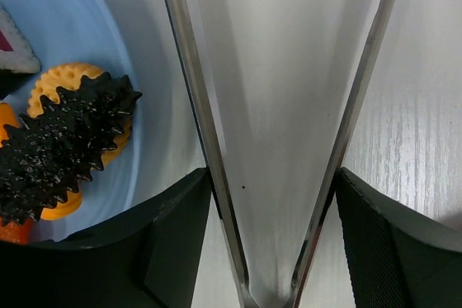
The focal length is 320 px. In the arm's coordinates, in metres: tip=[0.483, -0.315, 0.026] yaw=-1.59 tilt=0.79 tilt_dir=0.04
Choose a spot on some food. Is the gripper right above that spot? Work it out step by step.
Food: pixel (55, 146)
Going straight down, the gripper lands at: (271, 173)
Offset right in the image ~ -0.071 m
Offset up in the image ~ 0.018 m
Image right, in the arm's axes = (cos(yaw), sin(yaw)) = (cos(-1.59), sin(-1.59)) = (-0.019, -1.000)
Image up, in the arm's axes = (-sin(yaw), cos(yaw)) = (1.000, -0.019)
Move = offset right * image right + offset up * image up = -0.071 * (-0.019, -1.000) + 0.018 * (1.000, -0.019) = (0.019, 0.071) m
Target = tip + move = (0.483, -0.315) + (0.019, 0.071) = (0.502, -0.244) m
Distance to move = sqrt(0.019**2 + 0.071**2) = 0.073 m
Lined up (within 0.02 m)? 0.073 >= 0.02, so no
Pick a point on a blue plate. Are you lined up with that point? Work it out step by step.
Blue plate: pixel (54, 2)
Going straight down, the gripper lands at: (271, 173)
Offset right in the image ~ -0.101 m
Offset up in the image ~ 0.080 m
Image right, in the arm's axes = (cos(yaw), sin(yaw)) = (cos(-1.59), sin(-1.59)) = (-0.019, -1.000)
Image up, in the arm's axes = (-sin(yaw), cos(yaw)) = (1.000, -0.019)
Move = offset right * image right + offset up * image up = -0.101 * (-0.019, -1.000) + 0.080 * (1.000, -0.019) = (0.082, 0.099) m
Target = tip + move = (0.483, -0.315) + (0.082, 0.099) = (0.565, -0.216) m
Distance to move = sqrt(0.082**2 + 0.099**2) = 0.129 m
Lined up (within 0.02 m)? 0.129 >= 0.02, so no
